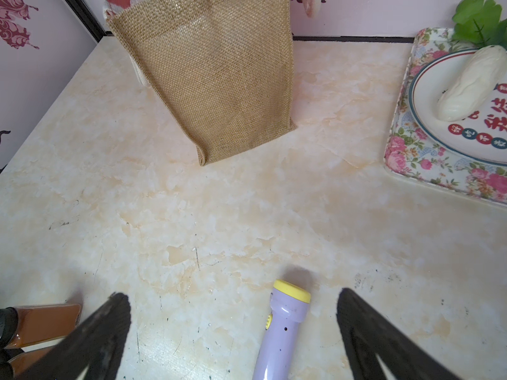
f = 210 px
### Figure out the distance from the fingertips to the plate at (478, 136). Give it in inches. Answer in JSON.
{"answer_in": 16.8}

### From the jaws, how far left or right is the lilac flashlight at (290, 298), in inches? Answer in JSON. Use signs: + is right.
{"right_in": 2.6}

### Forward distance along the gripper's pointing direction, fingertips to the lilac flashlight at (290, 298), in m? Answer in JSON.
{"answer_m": 0.107}

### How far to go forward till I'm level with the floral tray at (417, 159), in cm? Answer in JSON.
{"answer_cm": 24.0}

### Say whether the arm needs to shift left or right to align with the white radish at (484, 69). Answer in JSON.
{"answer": "right"}

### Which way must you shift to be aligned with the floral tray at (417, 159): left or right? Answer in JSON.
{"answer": "right"}

